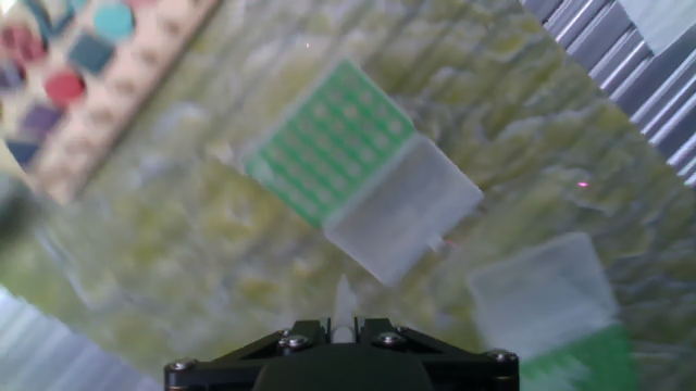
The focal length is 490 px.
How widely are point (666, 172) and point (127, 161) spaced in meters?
0.621

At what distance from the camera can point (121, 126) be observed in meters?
0.504

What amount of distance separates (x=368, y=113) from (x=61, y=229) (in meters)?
0.367

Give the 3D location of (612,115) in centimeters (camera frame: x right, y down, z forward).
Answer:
(30.1, -8.7, 56.9)

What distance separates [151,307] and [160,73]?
0.267 m

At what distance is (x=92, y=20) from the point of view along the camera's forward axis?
0.465 meters

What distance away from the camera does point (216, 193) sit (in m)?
0.541

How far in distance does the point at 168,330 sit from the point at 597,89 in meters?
0.567

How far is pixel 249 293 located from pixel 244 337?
5.8 centimetres

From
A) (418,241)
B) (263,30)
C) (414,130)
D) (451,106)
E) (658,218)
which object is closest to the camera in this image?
(414,130)

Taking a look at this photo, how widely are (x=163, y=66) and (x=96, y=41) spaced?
63 millimetres

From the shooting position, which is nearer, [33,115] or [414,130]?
[414,130]

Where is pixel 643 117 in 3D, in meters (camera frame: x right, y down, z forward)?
(0.341, -0.085, 0.577)

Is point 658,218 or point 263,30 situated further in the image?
point 658,218

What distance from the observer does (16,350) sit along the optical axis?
0.565 metres

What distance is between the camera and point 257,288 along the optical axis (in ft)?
1.896

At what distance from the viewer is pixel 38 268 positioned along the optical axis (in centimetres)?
54.2

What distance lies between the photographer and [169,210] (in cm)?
54.0

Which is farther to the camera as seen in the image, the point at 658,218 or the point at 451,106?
the point at 658,218

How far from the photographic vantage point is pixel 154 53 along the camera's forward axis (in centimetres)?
48.3

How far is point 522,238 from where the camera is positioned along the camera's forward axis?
60.0cm

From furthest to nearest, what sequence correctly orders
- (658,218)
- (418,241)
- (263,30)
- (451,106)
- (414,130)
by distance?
1. (658,218)
2. (451,106)
3. (263,30)
4. (418,241)
5. (414,130)

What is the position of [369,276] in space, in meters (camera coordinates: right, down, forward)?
(0.022, 0.103, 0.591)
